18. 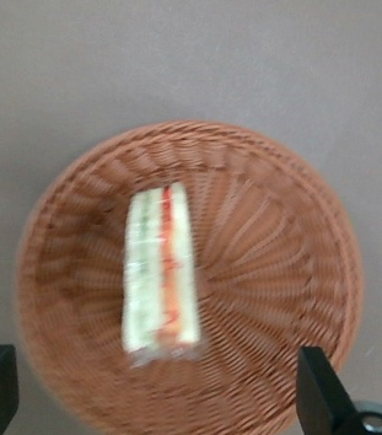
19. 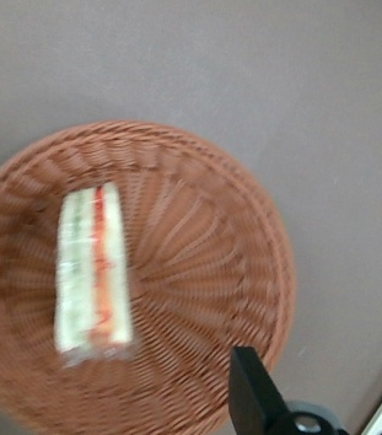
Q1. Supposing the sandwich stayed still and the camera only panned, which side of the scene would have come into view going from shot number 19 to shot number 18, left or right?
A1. left

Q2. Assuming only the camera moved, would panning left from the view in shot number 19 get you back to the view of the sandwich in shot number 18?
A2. yes

